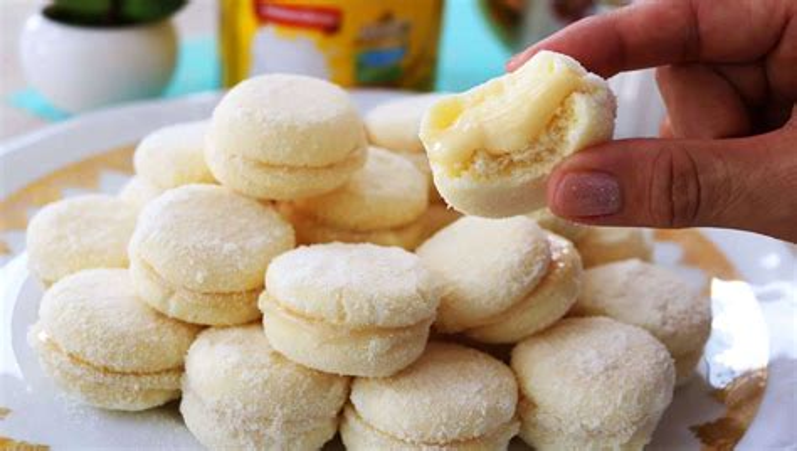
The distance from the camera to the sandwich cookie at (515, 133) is 0.305 m.
